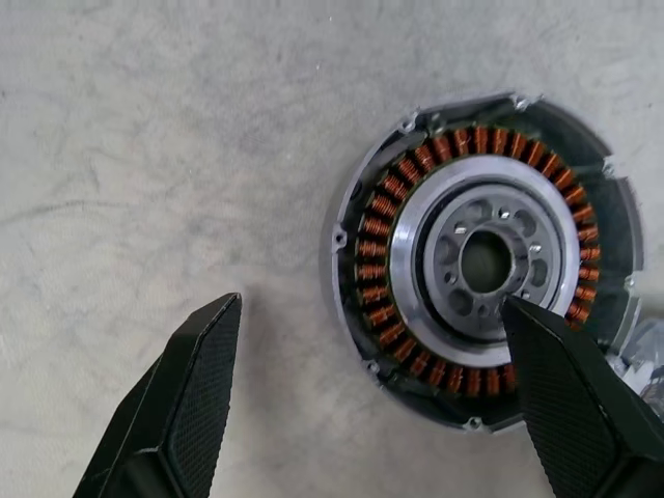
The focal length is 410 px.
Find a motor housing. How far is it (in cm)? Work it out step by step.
Position in the image: (487, 260)
Endpoints: (352, 347), (610, 163)
Size in the image = sqrt((610 - 352)^2 + (347 - 163)^2) = 317 px
Real size ≈ 9.6 cm
Depth = focal length * real size / size in the image = 410 * 9.6 / 317 = 12.4 cm
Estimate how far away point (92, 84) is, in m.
0.115
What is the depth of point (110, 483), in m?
0.057
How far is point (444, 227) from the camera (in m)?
0.108
